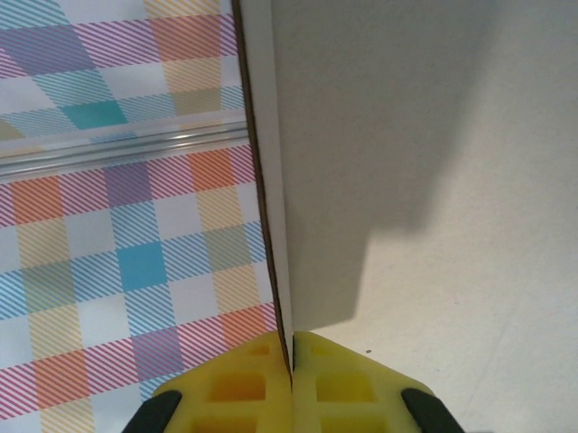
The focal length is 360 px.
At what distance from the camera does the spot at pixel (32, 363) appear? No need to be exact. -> Depth: 0.65 m.
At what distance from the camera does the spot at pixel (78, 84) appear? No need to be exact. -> Depth: 0.52 m.
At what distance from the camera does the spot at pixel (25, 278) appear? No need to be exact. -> Depth: 0.67 m.
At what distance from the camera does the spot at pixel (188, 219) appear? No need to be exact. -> Depth: 0.75 m.
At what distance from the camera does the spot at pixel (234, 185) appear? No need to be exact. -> Depth: 0.78 m.
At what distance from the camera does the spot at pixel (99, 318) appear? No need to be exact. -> Depth: 0.68 m.
